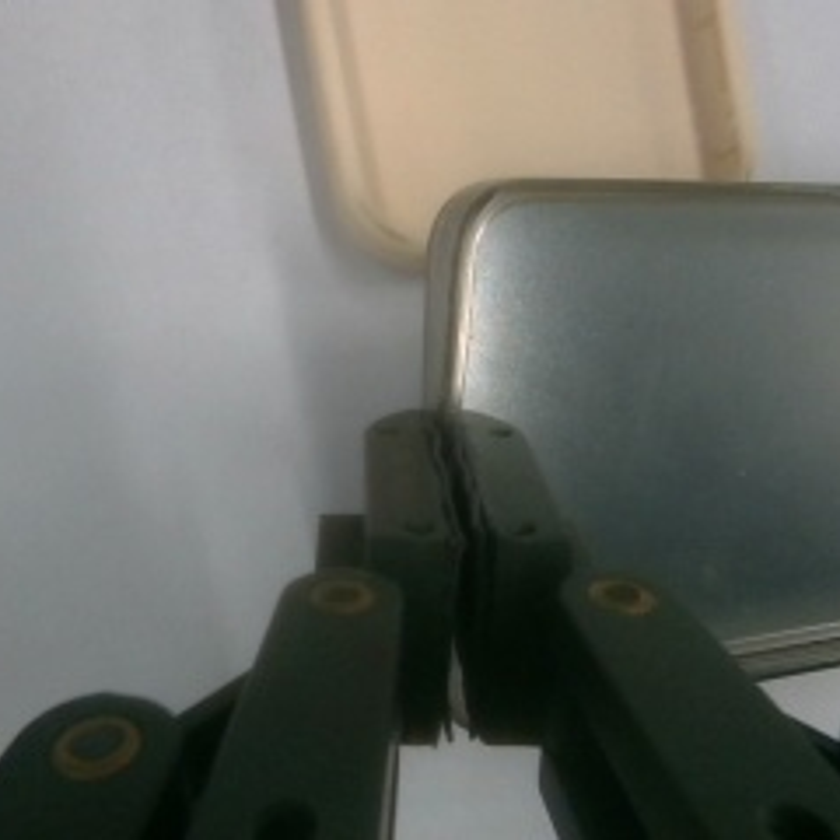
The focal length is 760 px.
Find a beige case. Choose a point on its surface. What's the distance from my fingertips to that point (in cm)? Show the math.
Where the fingertips would meet: at (426, 464), depth ≈ 11.2 cm
Beige case: at (474, 89), depth ≈ 14.5 cm
Forward = object depth − fingertip depth = 14.5 − 11.2 = 3.3 cm
Right of the fingertips ≈ 1.2 cm
Down from the fingertips ≈ -7.0 cm
Total distance = √(forward² + right² + down²) = √(3.3² + 1.2² + (-7.0)²) = 7.8 cm
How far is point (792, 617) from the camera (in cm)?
10.8
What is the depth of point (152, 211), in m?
0.14
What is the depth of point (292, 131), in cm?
13.9
